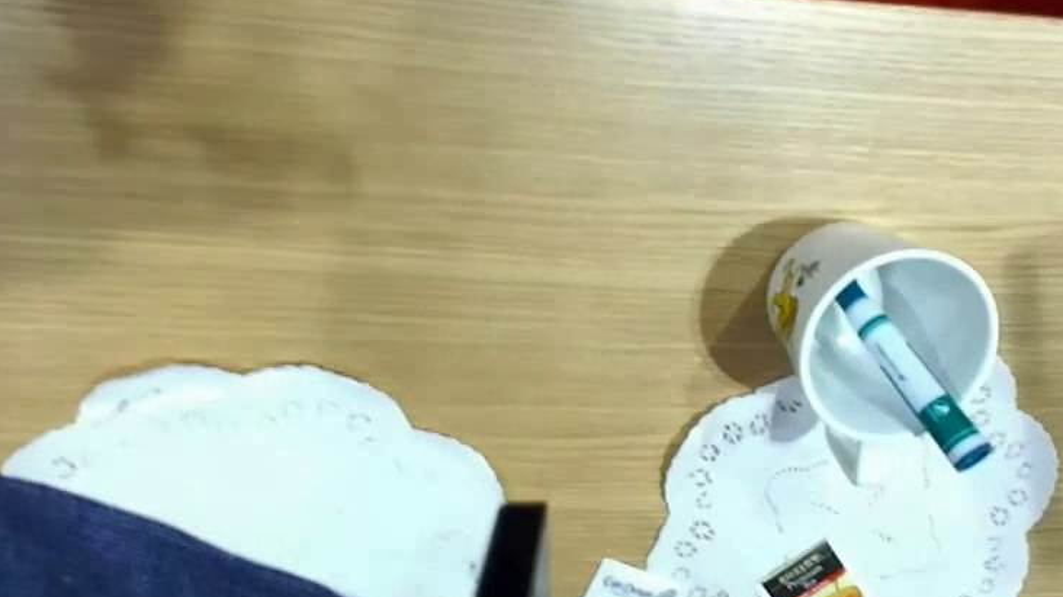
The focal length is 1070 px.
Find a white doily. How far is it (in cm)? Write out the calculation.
Location: (873, 552)
Edges: (652, 548), (1040, 516)
Size in the image = √((1040 − 652)² + (548 − 516)²) = 389 px
True size ≈ 24.1 cm
Distance from the camera = focal length × true size ÷ size in the image = 1070 × 24.1 ÷ 389 = 66.3 cm
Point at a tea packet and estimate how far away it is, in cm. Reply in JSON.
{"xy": [815, 596], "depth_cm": 64.0}
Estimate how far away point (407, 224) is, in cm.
50.7
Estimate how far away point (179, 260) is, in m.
0.495
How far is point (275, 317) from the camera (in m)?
0.513
